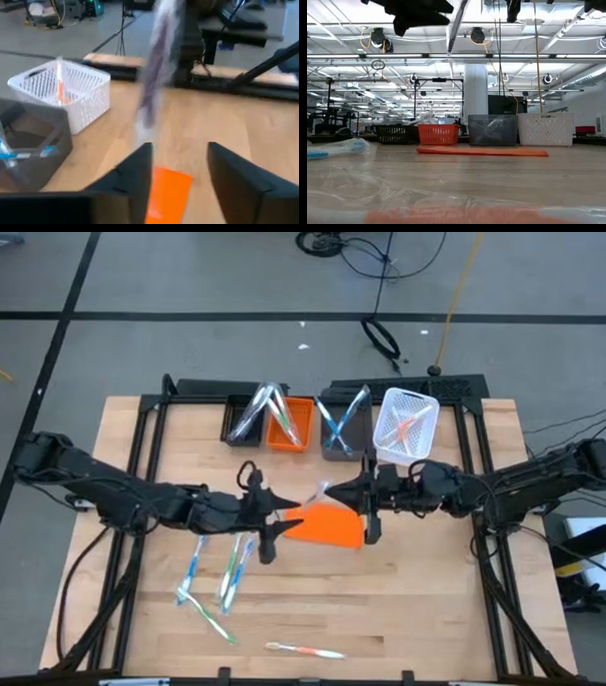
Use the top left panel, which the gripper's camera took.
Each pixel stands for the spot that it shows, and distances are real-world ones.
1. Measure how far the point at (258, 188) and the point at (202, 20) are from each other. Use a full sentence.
The point at (202, 20) lies at a distance from the point at (258, 188) of about 954 mm.
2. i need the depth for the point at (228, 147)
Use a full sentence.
The distance between the camera and the point at (228, 147) comes out to 405 mm.
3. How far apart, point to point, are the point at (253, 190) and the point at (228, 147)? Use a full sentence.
The point at (228, 147) lies at a distance from the point at (253, 190) of about 371 mm.
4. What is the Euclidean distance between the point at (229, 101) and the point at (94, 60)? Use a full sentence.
distance from the point at (229, 101) to the point at (94, 60) is roughly 485 mm
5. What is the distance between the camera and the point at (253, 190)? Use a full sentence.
The point at (253, 190) lies at roughly 61 mm from the camera.
